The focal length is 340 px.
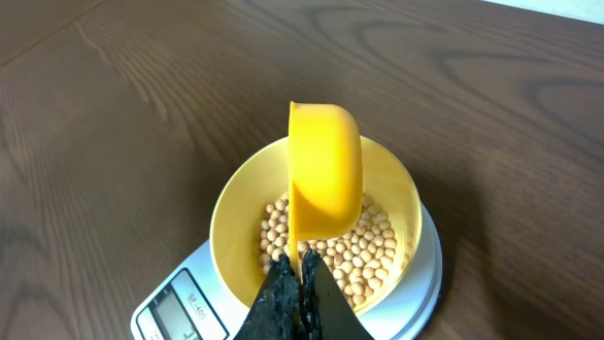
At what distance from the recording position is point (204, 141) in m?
0.369

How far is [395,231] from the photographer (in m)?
0.209

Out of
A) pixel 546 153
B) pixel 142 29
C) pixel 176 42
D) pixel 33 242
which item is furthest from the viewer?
pixel 142 29

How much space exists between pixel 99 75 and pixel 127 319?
1.361ft

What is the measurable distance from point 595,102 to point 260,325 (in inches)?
13.20

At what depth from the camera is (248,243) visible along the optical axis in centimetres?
21.4

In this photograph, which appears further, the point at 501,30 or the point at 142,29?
the point at 142,29

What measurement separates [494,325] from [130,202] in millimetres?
333

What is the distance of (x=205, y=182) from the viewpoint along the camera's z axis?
333 mm

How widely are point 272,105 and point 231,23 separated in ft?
0.707

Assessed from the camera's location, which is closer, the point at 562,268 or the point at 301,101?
the point at 562,268

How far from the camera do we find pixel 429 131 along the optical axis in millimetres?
302

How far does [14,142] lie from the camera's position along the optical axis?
1.548 feet

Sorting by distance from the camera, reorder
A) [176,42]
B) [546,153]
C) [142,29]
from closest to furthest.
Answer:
[546,153] < [176,42] < [142,29]

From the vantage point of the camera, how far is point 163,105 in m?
0.428

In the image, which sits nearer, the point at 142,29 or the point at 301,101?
the point at 301,101

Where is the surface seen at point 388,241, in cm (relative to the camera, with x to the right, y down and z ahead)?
(5.2, 4.3, 20.5)

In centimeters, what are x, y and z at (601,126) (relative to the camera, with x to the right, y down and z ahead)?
(23.1, -3.4, 26.5)

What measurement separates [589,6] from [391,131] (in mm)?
221

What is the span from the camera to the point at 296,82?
1.268ft

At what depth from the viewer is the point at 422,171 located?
28.1 cm

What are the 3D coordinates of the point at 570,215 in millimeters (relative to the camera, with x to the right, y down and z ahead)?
(183, 31, 233)

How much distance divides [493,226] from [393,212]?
3.44 inches
